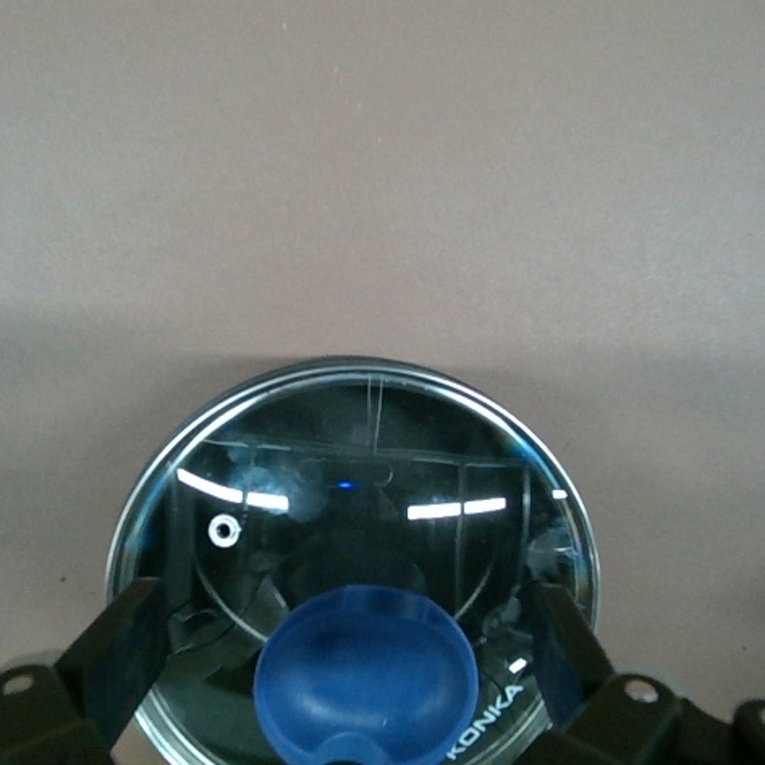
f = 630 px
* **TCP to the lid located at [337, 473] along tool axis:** 62 mm
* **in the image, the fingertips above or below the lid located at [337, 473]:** below
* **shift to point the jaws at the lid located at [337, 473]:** left by 9 mm, up by 25 mm
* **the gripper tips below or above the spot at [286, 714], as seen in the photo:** above
